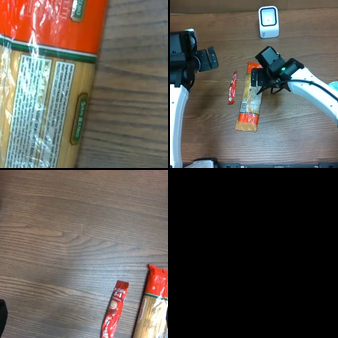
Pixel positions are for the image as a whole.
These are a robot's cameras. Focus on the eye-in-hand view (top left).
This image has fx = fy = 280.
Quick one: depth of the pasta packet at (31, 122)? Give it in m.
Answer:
About 0.162 metres from the camera.
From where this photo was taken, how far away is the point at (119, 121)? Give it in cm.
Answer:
18.7 centimetres or so.
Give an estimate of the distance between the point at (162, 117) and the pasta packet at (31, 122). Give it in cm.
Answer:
~8.3 centimetres
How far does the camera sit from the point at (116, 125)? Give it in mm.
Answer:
The point at (116, 125) sits about 187 millimetres away.
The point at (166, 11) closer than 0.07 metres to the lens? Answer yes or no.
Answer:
No
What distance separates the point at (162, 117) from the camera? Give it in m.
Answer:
The depth is 0.182 metres.
